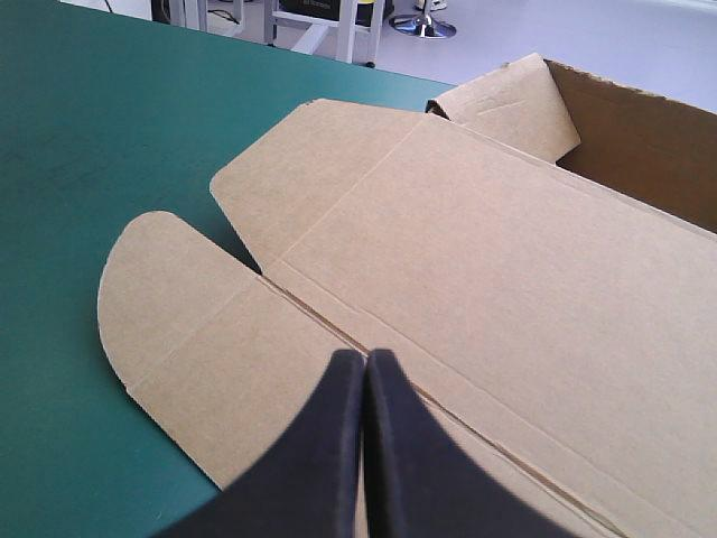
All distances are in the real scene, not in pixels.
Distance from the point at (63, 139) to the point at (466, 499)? The Euclidean distance from the point at (466, 499) to the point at (63, 139) measures 0.529m.
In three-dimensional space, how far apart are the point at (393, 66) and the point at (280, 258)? The vector from the point at (393, 66) to the point at (280, 258) has a length of 2.182m.
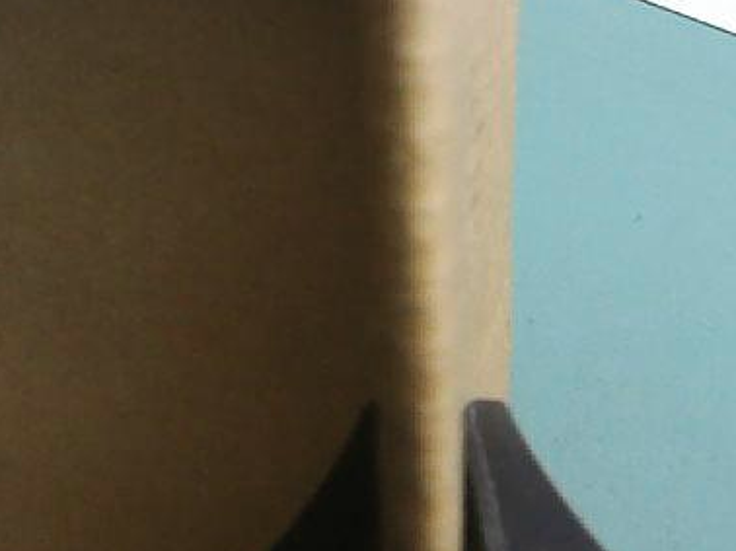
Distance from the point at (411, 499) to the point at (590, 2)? The Euclidean distance from the point at (590, 2) to the point at (411, 499) measures 0.491m.
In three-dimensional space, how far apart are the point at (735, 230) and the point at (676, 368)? The vector from the point at (735, 230) to the point at (676, 368) has a length of 0.089m.
